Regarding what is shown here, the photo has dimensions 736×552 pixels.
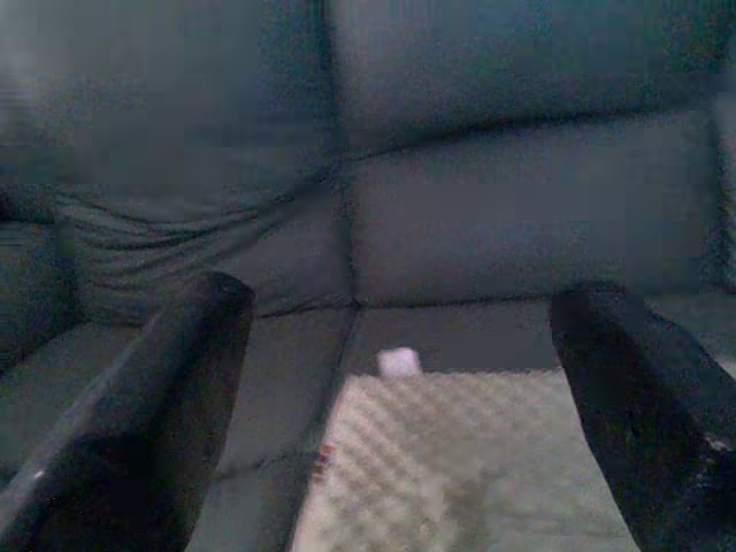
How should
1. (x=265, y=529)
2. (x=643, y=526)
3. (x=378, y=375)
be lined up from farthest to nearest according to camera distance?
(x=378, y=375), (x=265, y=529), (x=643, y=526)

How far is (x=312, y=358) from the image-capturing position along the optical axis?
2.087 ft

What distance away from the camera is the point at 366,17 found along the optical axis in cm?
60.8

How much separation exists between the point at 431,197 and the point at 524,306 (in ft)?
0.674

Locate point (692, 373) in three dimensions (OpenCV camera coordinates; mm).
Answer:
(45, 14, 65)

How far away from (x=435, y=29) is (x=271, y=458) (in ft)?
1.823

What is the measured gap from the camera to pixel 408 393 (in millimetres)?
473

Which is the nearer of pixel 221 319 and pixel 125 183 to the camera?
pixel 221 319

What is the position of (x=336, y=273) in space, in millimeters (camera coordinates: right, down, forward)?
(-57, -4, 737)

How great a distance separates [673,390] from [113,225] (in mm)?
810

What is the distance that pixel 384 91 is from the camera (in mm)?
648

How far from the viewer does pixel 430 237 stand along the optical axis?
689 mm

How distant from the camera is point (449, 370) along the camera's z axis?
55.2cm

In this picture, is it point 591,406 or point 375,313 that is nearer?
point 591,406

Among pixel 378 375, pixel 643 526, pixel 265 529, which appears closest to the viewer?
pixel 643 526

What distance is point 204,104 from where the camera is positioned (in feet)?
2.077

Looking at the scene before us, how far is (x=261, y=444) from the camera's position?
20.09 inches

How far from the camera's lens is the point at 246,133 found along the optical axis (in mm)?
659

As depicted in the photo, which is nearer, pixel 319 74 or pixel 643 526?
pixel 643 526

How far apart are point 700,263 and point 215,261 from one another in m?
0.688

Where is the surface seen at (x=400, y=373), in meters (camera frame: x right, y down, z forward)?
(0.034, 0.116, 0.554)

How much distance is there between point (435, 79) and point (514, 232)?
0.237 metres

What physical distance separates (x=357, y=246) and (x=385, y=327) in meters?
0.141
